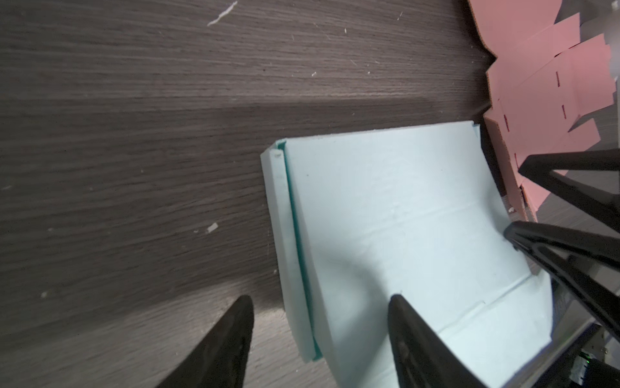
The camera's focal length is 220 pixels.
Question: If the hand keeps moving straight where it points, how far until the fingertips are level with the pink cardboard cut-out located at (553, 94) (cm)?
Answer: around 25.0cm

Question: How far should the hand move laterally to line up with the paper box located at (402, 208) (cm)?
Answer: right: 4.6cm

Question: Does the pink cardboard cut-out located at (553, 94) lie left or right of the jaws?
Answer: right

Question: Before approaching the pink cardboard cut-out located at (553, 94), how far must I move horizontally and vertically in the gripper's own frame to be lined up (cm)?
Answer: right: 32.5cm; up: 5.9cm

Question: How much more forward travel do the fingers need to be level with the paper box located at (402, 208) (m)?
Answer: around 0.037m

